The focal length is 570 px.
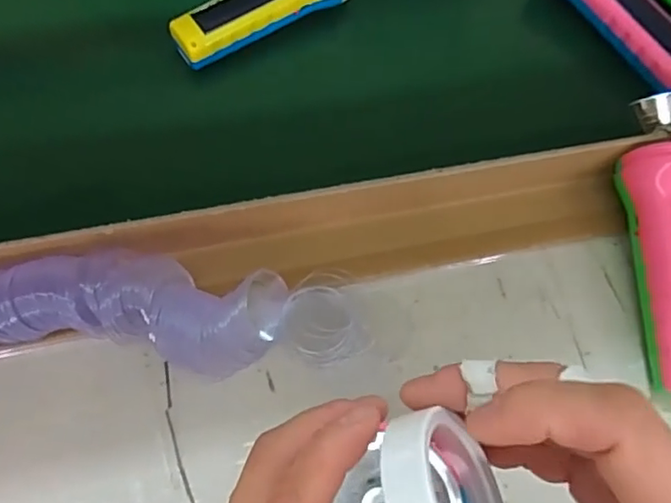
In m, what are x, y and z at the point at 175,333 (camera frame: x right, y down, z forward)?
(-0.093, 0.047, 0.325)

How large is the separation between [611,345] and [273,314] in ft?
0.717

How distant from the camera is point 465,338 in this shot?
1.257ft

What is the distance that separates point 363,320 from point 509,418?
21.4 centimetres

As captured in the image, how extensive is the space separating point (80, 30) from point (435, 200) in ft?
1.353

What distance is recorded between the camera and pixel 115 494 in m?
0.322

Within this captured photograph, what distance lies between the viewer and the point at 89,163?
623 millimetres

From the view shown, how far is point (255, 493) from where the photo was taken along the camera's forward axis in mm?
196

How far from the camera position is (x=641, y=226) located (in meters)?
0.397

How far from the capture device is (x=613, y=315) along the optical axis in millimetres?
400

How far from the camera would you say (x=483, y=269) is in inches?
15.87

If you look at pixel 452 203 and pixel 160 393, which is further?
pixel 452 203

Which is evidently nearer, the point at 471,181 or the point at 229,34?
the point at 471,181

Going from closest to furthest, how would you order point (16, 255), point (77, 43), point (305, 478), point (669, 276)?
point (305, 478), point (16, 255), point (669, 276), point (77, 43)

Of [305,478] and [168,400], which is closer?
[305,478]

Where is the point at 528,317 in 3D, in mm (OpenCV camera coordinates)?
(124, 42, 393)

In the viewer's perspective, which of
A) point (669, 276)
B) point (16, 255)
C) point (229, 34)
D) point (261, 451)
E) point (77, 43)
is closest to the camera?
point (261, 451)

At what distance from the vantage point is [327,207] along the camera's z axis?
0.369 metres

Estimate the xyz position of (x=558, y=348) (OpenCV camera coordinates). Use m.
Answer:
(0.140, 0.061, 0.386)

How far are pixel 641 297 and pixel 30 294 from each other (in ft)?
1.246

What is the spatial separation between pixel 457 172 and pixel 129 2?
1.287 ft

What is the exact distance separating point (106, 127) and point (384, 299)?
0.409 meters

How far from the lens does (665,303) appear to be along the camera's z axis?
376 millimetres
